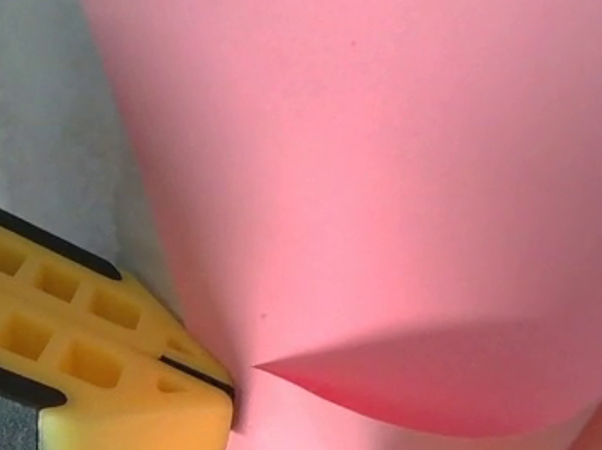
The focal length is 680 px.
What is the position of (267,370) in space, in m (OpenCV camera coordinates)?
(-0.006, 0.027, 0.126)

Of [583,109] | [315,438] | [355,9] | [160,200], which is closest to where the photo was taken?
[583,109]

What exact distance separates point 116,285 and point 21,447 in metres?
0.04

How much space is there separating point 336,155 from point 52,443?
0.06 metres

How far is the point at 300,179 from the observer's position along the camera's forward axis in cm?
11.2

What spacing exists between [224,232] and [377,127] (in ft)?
0.14

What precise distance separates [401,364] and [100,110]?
8.8 cm

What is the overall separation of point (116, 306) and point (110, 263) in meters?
0.01

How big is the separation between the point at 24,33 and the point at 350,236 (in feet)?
0.35

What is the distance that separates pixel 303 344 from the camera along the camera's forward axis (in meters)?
0.12

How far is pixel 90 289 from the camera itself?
13.6 centimetres

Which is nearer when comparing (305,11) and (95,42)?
(305,11)

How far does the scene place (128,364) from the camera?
12.1 cm

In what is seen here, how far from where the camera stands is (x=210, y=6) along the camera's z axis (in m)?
0.12

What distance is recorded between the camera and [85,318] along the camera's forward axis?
126mm

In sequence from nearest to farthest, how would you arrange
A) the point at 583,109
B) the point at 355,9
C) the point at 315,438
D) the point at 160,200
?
the point at 583,109 < the point at 355,9 < the point at 315,438 < the point at 160,200

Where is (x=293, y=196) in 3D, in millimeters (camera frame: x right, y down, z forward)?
(-1, -5, 114)

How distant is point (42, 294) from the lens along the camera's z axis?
126 millimetres

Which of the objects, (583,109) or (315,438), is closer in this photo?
(583,109)

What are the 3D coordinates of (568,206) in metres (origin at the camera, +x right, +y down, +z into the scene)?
(0.032, -0.002, 0.080)

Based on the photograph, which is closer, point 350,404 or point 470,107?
point 470,107

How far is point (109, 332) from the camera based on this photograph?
0.414ft

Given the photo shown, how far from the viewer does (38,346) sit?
119mm
